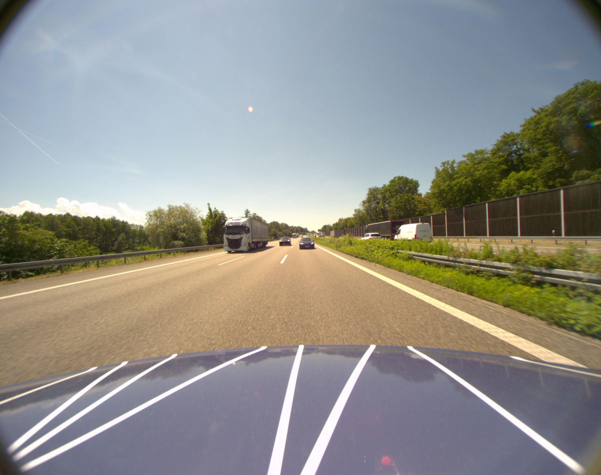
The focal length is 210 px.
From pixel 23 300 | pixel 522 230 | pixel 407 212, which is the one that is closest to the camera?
pixel 23 300

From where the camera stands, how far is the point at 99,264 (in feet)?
51.4

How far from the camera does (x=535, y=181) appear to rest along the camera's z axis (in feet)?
85.6

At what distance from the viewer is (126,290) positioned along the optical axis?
24.0 ft

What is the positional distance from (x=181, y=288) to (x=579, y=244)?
31.8 m

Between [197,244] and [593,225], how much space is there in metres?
42.3

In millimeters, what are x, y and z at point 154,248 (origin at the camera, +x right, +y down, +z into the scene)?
(-17948, 1040, 25692)

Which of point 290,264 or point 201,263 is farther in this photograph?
point 201,263

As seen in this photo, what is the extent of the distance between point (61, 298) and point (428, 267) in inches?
497

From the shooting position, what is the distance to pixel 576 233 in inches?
768

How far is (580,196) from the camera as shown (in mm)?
19023

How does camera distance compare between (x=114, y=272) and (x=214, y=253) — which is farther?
(x=214, y=253)

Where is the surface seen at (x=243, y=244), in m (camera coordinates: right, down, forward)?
(-6.35, 0.53, 22.97)

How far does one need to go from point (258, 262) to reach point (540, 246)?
2534 centimetres

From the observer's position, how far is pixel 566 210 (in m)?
20.1

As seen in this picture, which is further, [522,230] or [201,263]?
[522,230]

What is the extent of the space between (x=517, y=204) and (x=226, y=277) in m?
32.8

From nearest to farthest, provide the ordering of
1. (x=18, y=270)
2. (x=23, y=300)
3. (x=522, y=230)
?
(x=23, y=300)
(x=18, y=270)
(x=522, y=230)

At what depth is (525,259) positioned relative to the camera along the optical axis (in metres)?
5.27

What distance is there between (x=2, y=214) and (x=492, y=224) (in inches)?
1748

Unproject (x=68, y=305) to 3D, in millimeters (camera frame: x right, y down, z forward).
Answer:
(-6304, 1770, 5706)

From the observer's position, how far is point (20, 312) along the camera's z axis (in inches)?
206

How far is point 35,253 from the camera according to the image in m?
11.9
